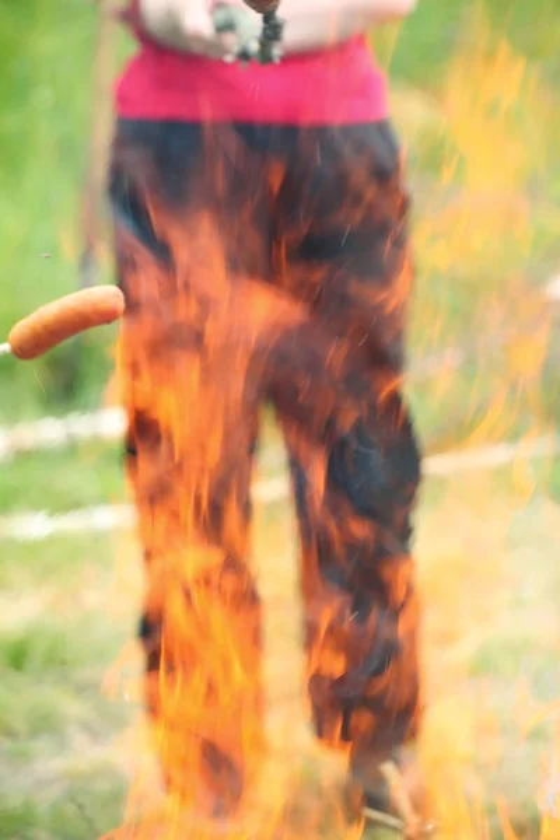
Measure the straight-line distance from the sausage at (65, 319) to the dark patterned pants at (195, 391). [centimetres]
About 42.4 centimetres, straight-line.
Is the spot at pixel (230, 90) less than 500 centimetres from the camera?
yes
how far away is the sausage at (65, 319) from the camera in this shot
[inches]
The camera is 74.8 inches from the sausage at (65, 319).
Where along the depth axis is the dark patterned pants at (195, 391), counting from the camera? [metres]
It's roughly 2.301 metres from the lens.
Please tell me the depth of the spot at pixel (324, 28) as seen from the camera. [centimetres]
Depth: 214.6 centimetres.
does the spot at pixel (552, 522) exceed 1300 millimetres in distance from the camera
yes
